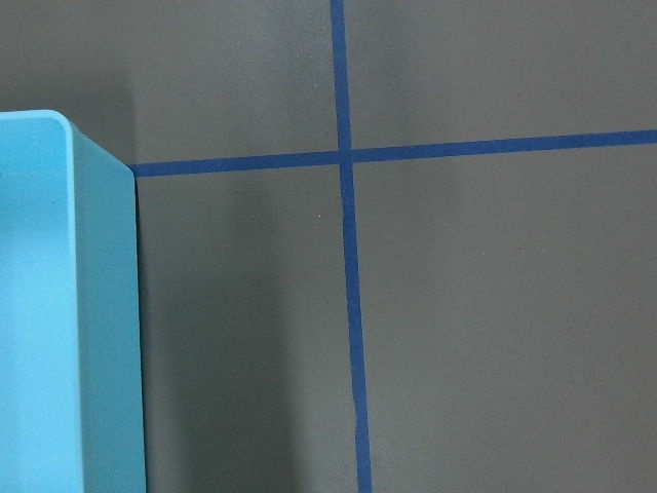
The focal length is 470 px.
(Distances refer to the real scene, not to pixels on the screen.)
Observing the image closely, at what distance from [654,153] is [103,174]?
40.3cm

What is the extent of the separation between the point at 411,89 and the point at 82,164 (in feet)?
0.789

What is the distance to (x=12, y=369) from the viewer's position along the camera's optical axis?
366mm

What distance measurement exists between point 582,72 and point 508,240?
14.4 cm

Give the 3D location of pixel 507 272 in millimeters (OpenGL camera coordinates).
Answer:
(137, -21, -363)

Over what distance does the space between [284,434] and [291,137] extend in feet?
0.755

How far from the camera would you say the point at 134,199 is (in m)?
0.372

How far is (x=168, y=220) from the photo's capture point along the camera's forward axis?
37.1cm

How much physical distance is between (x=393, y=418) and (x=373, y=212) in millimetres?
159

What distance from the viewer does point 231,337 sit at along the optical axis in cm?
36.6

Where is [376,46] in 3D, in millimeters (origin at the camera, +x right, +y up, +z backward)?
(37, 156, -373)

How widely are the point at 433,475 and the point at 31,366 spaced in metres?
0.321

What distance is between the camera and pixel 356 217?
1.207 ft

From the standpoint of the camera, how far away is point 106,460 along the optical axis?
28.9cm

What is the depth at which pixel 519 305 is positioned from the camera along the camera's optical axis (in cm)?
36.2

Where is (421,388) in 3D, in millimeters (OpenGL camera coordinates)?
(71, -110, -361)

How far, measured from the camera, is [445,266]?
1.196 feet

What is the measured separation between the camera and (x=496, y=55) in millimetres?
370
